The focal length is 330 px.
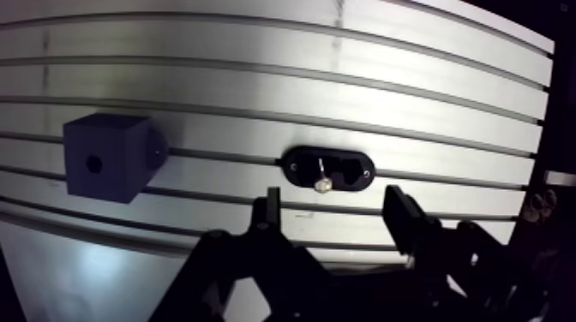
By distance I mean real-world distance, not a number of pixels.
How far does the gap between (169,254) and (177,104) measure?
185 mm

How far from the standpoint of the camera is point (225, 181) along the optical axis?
36.9 centimetres

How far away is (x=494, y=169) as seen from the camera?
37.5cm

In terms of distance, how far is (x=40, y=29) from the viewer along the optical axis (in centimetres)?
30.6

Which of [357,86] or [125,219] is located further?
[125,219]

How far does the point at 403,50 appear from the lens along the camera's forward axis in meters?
0.331

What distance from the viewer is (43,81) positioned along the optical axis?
0.325 metres

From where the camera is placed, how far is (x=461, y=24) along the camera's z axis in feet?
1.053

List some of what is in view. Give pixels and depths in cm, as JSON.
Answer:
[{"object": "dark blue block", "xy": [110, 156], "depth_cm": 28.4}, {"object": "small silvery bolt", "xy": [323, 178], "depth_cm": 31.9}]

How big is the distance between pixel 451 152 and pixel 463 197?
7.0cm

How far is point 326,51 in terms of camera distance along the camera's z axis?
33.1 cm

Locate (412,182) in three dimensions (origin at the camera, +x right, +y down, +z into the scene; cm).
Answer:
(16.8, 2.3, 37.9)

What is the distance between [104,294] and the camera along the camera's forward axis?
0.400m

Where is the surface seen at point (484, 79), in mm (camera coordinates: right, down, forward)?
(260, -106, 340)

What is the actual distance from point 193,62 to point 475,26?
0.341 m

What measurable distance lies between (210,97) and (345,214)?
20.7 cm

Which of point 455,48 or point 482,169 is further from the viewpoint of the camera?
point 482,169
